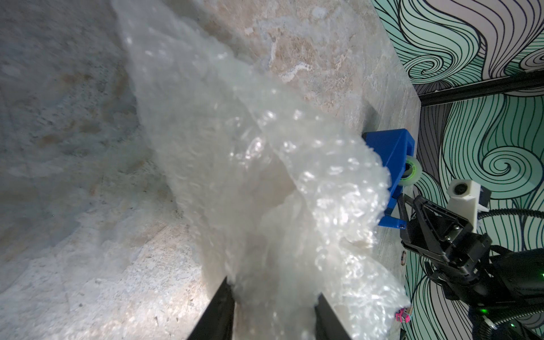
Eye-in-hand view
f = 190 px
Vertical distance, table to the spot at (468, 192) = 12.8 centimetres
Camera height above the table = 15.2 centimetres
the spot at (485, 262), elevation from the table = 14.9 centimetres
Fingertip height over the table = 8.1 centimetres
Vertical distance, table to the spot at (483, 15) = 13.5 centimetres
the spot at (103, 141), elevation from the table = 0.0 centimetres
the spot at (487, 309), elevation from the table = 15.3 centimetres
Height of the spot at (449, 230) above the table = 11.3 centimetres
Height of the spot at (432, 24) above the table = 6.1 centimetres
